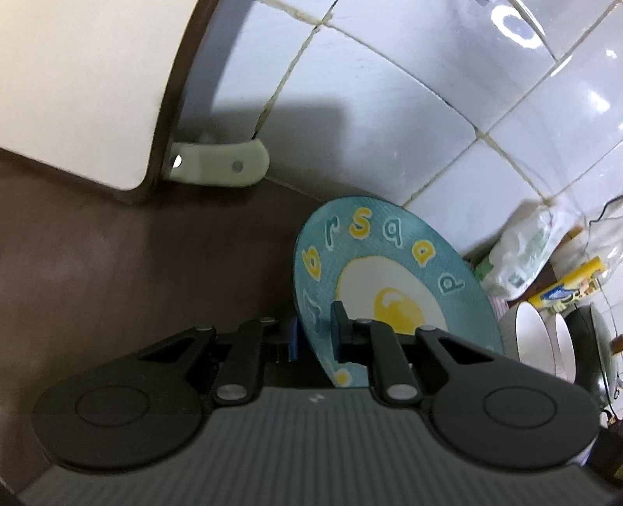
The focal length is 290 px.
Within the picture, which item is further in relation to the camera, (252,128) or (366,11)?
(252,128)

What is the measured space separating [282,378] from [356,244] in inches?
4.46

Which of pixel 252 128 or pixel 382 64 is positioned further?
pixel 252 128

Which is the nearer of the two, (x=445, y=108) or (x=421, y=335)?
(x=421, y=335)

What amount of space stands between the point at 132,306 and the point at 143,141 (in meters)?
0.085

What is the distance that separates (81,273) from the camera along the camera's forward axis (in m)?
0.114

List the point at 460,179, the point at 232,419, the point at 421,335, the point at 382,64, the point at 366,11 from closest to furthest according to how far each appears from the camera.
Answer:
the point at 232,419, the point at 421,335, the point at 366,11, the point at 382,64, the point at 460,179

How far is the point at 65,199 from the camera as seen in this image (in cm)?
12.4

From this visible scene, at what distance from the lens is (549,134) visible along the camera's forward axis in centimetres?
18.8

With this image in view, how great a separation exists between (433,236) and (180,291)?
209 mm

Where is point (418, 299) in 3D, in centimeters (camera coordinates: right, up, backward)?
(8.4, -4.6, -22.4)

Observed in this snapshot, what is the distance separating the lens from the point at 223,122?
0.629 feet

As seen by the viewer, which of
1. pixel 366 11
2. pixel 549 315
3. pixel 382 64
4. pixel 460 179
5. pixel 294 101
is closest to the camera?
pixel 366 11

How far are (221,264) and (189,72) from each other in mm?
106

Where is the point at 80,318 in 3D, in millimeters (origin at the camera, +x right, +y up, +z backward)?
(-113, -37, -104)

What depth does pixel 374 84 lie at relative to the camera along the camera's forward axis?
0.173 m

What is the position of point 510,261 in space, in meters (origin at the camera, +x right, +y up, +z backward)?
(0.228, -0.023, -0.285)

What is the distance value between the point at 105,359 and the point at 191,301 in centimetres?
5.7

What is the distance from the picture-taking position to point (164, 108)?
0.392 ft

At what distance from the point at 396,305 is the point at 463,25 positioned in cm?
20.6

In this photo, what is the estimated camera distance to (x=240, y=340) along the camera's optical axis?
8.5 centimetres

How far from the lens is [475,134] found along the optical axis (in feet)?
0.655

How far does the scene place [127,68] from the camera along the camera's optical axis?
0.322 ft
